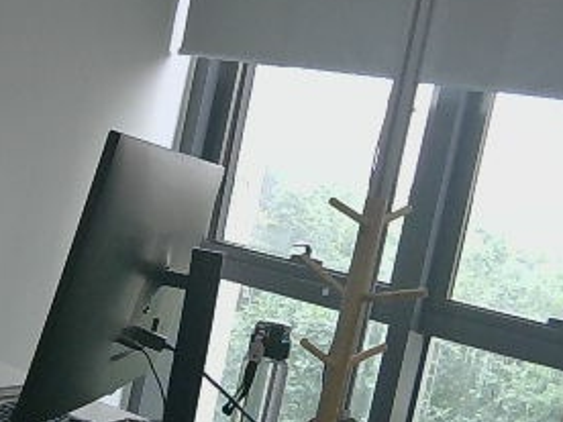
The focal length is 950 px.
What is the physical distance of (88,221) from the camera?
0.948 m

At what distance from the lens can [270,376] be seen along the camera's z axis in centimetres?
136.9

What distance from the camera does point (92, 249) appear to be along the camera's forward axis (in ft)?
3.189

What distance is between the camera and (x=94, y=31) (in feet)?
8.692

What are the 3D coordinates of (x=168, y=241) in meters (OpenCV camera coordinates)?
(-0.146, 0.040, 1.218)

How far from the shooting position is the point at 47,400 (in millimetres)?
990

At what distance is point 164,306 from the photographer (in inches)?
51.08

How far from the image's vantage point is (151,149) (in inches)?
41.55

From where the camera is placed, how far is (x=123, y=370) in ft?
3.947

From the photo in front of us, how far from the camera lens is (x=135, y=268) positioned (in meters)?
1.119
